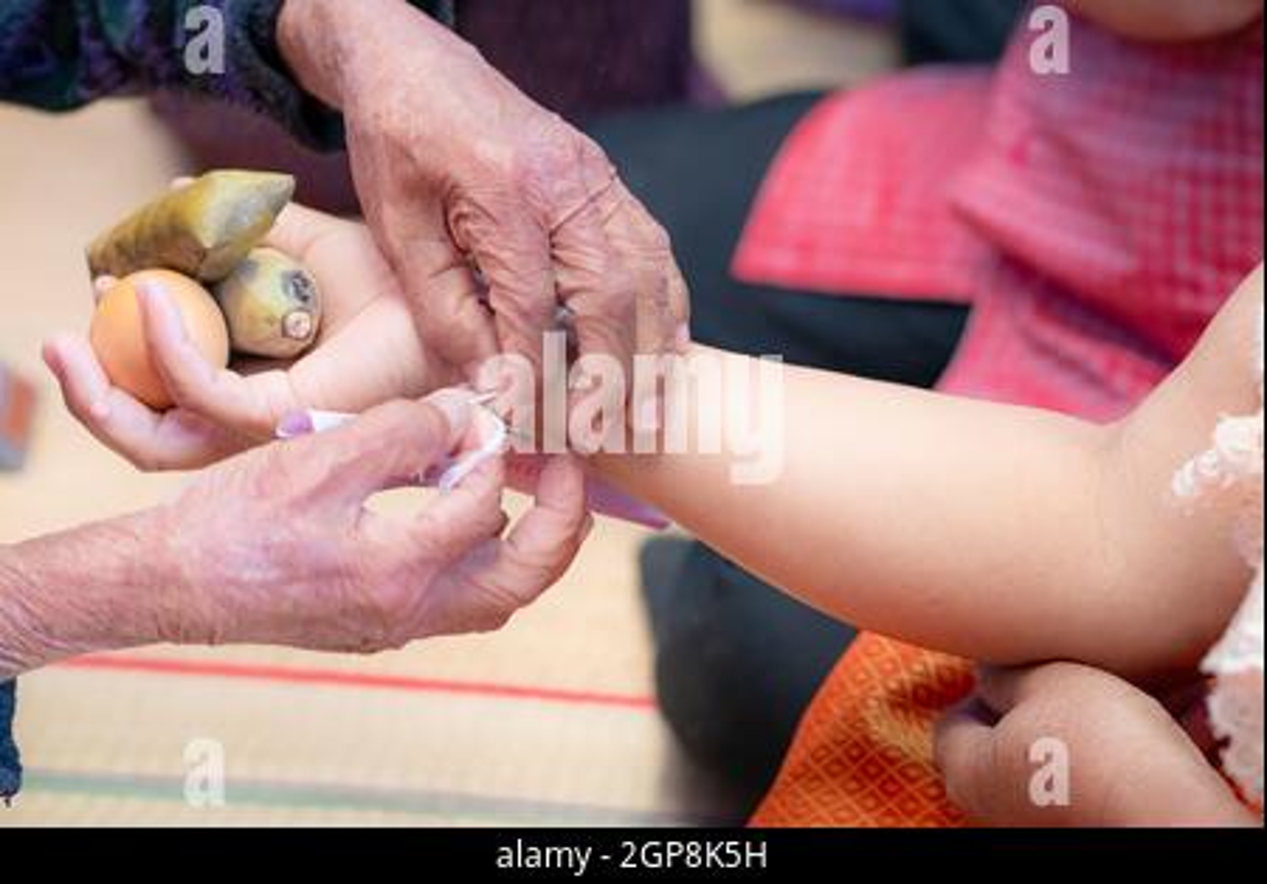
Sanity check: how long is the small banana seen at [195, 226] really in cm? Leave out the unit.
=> 8.0
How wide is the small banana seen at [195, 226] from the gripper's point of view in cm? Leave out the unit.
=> 3.5
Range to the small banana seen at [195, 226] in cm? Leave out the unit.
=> 98.0
